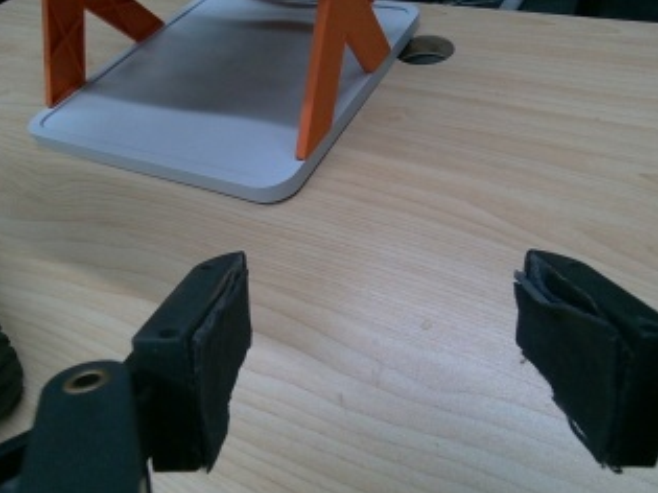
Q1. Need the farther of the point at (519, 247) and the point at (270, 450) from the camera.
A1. the point at (519, 247)

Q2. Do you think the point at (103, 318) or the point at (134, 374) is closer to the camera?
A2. the point at (134, 374)

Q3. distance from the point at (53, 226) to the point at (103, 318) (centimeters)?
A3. 9.4cm

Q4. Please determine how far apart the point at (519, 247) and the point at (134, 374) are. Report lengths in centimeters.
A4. 21.3cm

